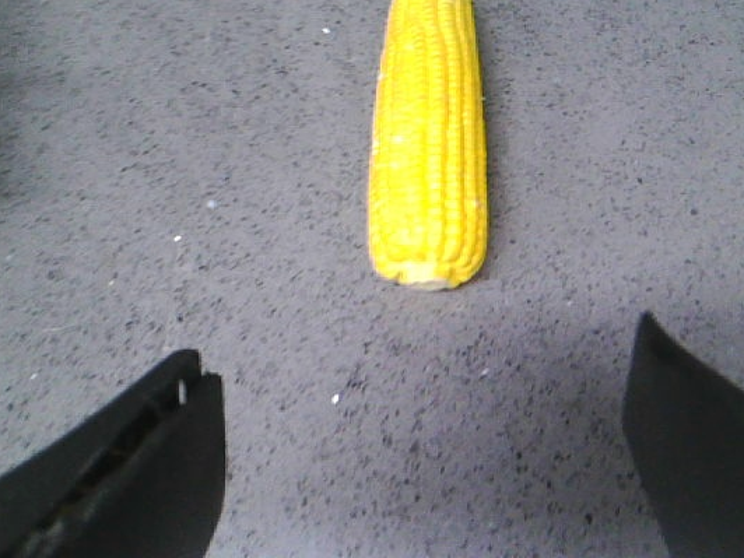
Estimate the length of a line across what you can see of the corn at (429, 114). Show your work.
Physical size ≈ 4.8 cm
Edges: (374, 114), (481, 114)
Size in pixels = 481 - 374 = 107 px
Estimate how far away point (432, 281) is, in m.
0.28
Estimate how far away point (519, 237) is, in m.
0.32
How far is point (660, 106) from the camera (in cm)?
34.3
